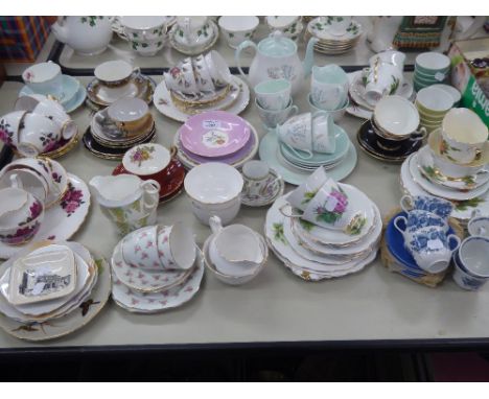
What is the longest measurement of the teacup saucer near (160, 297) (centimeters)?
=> about 17 centimetres
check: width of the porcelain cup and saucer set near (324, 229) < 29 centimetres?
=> yes
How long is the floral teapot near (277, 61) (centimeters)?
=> about 19 centimetres
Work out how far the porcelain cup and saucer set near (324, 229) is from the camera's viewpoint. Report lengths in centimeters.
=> about 149 centimetres
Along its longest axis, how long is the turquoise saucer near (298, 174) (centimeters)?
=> about 21 centimetres
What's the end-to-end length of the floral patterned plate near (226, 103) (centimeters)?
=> about 24 centimetres
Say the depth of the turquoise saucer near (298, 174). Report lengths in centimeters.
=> about 164 centimetres
